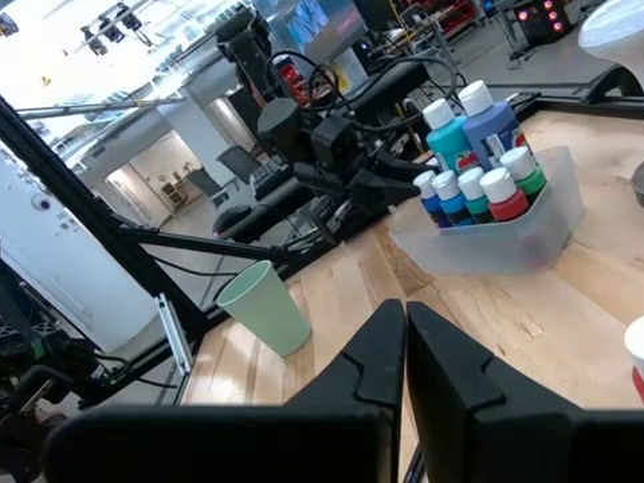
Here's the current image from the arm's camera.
Q: In terms of depth, which comes first from the camera: pixel x=446, y=407 or pixel x=168, y=81?
A: pixel x=446, y=407
Q: In terms of depth, which comes first from the camera: pixel x=570, y=61 or pixel x=515, y=201?
A: pixel x=515, y=201
Q: In terms of depth, which comes first from the camera: pixel x=91, y=153 or pixel x=548, y=188?
A: pixel x=548, y=188
Q: How far off is pixel x=91, y=153 from pixel x=570, y=61? In metres, please.
A: 4.56 m
Q: In the actual world, pixel x=515, y=201 is how far from pixel x=446, y=407? In metres, please.
A: 0.35 m
